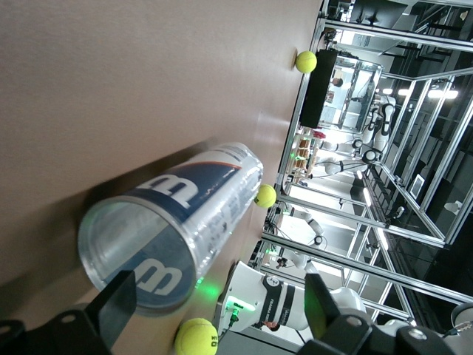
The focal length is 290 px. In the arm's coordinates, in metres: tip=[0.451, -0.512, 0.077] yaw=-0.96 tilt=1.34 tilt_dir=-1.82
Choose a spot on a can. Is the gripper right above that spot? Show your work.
Can: pixel (188, 208)
Going straight down, the gripper lands at: (170, 271)
Gap right in the image ≈ 0.028 m
Gap up in the image ≈ 0.029 m
Image right, in the arm's axes = (cos(yaw), sin(yaw)) = (cos(-0.96), sin(-0.96)) = (0.574, -0.819)
Image up, in the arm's axes = (-sin(yaw), cos(yaw)) = (0.819, 0.574)
Move = gap right × image right + gap up × image up = 0.028 × (0.574, -0.819) + 0.029 × (0.819, 0.574) = (0.040, -0.006) m
Target = tip + move = (0.451, -0.512) + (0.040, -0.006) = (0.491, -0.518) m
Distance to move = √(0.040² + (-0.006)²) = 0.040 m
Lined up (within 0.02 m)? 0.040 ≥ 0.02, so no
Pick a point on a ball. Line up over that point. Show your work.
Ball: pixel (197, 336)
Going straight down, the gripper lands at: (170, 271)
Gap right in the image ≈ 0.004 m
Gap up in the image ≈ -0.307 m
Image right, in the arm's axes = (cos(yaw), sin(yaw)) = (cos(-0.96), sin(-0.96)) = (0.574, -0.819)
Image up, in the arm's axes = (-sin(yaw), cos(yaw)) = (0.819, 0.574)
Move = gap right × image right + gap up × image up = 0.004 × (0.574, -0.819) + (-0.307) × (0.819, 0.574) = (-0.249, -0.179) m
Target = tip + move = (0.451, -0.512) + (-0.249, -0.179) = (0.202, -0.691) m
Distance to move = √((-0.249)² + (-0.179)²) = 0.307 m
Lined up already (within 0.02 m)? 0.307 ≥ 0.02, so no
